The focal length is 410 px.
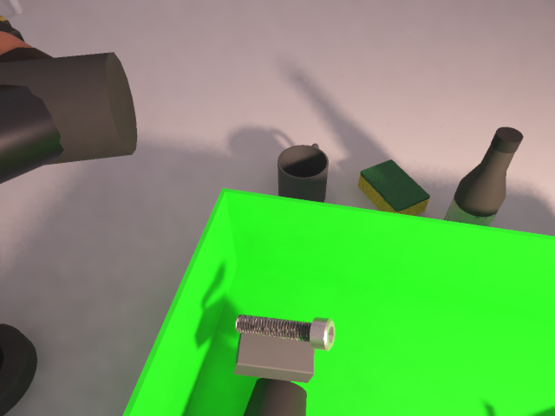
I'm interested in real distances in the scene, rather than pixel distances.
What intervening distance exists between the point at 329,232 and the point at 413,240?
10.5cm

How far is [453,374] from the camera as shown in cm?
52.5

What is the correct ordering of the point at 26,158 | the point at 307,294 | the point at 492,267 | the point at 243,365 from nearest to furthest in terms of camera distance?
the point at 26,158
the point at 243,365
the point at 492,267
the point at 307,294

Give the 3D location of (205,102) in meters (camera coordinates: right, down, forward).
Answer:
(-0.167, -0.246, 0.957)

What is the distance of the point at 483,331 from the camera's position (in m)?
0.56

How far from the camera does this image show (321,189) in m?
0.70

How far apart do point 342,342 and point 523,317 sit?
0.26 m

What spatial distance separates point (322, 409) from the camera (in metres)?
0.50

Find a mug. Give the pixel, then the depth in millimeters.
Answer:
(303,167), 753 millimeters

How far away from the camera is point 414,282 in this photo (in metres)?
0.57

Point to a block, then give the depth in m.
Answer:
(274, 358), 0.432 m

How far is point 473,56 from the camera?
1.07m

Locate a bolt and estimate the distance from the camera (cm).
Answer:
[290, 329], 41.3 cm

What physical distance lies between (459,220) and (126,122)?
17.82 inches

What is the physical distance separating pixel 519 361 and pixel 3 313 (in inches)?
28.40

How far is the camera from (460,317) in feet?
1.89

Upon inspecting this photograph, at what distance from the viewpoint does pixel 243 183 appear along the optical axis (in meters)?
0.77

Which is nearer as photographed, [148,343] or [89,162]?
[148,343]

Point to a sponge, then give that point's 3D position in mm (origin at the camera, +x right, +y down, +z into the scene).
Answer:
(393, 189), at (198, -32, 699)

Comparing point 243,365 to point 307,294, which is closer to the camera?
point 243,365

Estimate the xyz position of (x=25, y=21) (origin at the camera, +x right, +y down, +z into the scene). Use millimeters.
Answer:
(-788, -584, 1281)
